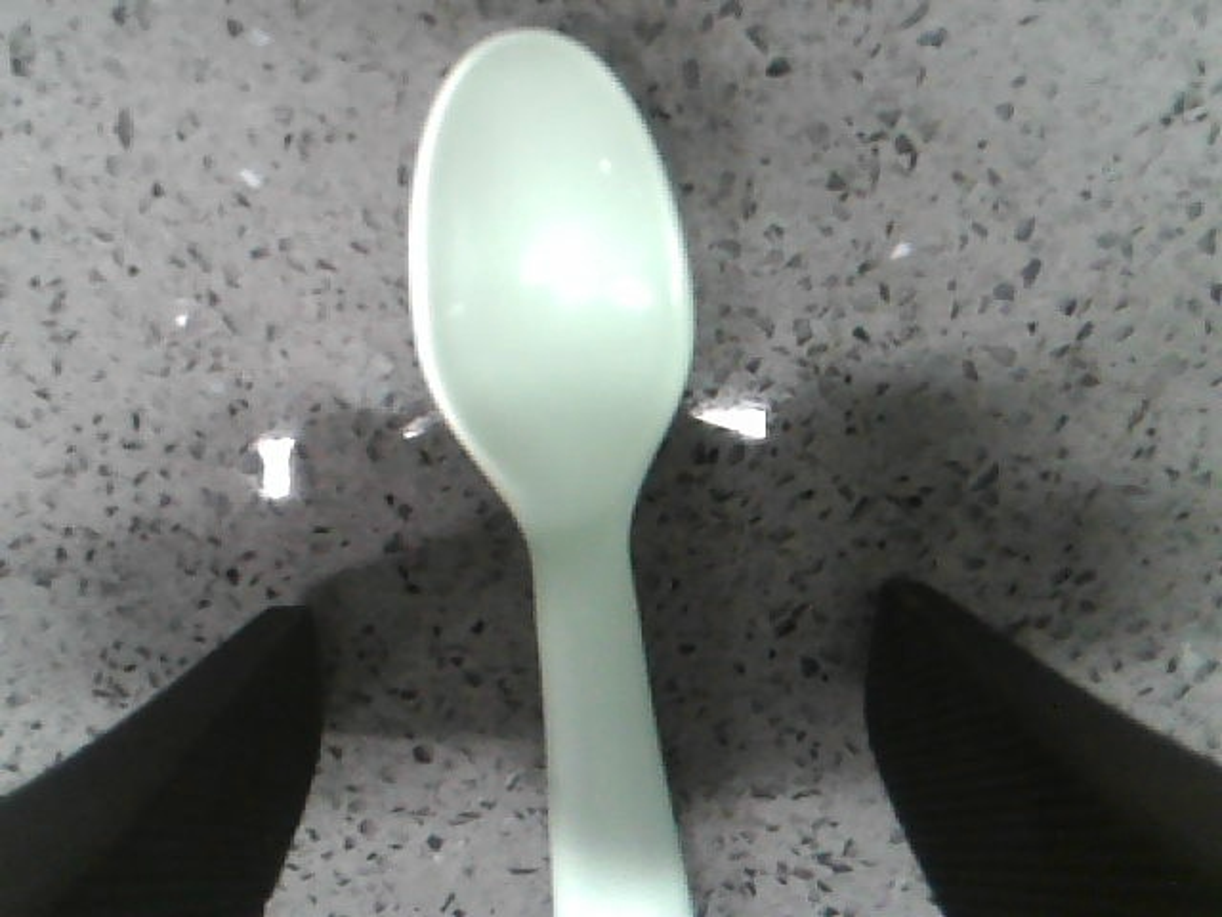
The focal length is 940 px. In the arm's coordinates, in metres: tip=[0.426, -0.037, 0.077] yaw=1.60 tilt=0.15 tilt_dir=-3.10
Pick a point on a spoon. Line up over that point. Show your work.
Spoon: pixel (545, 234)
Spot straight below the gripper: (592, 653)
Gap right in the picture ≈ -0.006 m
Gap up in the picture ≈ 0.052 m
Picture right, in the arm's axes = (cos(yaw), sin(yaw)) = (cos(1.60), sin(1.60)) = (-0.029, 1.000)
Picture up, in the arm's axes = (-sin(yaw), cos(yaw)) = (-1.000, -0.029)
Move = gap right · picture right + gap up · picture up = -0.006 · (-0.029, 1.000) + 0.052 · (-1.000, -0.029) = (-0.052, -0.008) m
Target = tip + move = (0.426, -0.037) + (-0.052, -0.008) = (0.374, -0.045) m
Distance to move = √((-0.052)² + (-0.008)²) = 0.053 m
Already lined up (within 0.02 m)? 0.053 ≥ 0.02, so no
